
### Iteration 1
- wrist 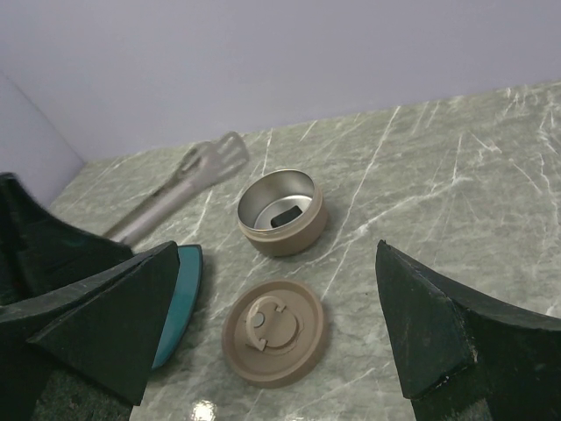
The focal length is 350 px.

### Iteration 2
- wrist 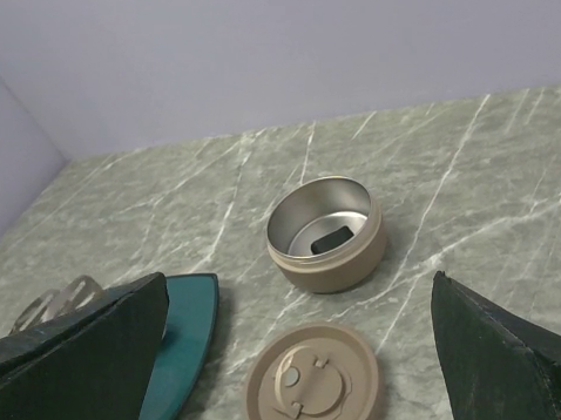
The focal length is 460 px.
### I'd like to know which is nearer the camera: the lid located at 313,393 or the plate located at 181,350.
The lid.

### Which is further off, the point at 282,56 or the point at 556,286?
The point at 282,56.

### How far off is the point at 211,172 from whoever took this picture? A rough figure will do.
Approx. 70 centimeters.

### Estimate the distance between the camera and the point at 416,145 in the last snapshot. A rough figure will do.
Approx. 55 centimeters.

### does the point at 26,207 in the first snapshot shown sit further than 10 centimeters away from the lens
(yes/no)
Yes.

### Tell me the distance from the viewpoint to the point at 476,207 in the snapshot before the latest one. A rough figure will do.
Approx. 40 centimeters.

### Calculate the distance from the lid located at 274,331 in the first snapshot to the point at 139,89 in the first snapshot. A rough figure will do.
Approx. 59 centimeters.

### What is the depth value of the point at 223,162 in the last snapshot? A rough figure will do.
Approx. 71 centimeters.

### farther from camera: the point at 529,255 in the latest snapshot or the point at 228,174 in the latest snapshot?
The point at 228,174 in the latest snapshot.

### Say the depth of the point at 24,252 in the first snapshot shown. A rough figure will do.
Approx. 24 centimeters.

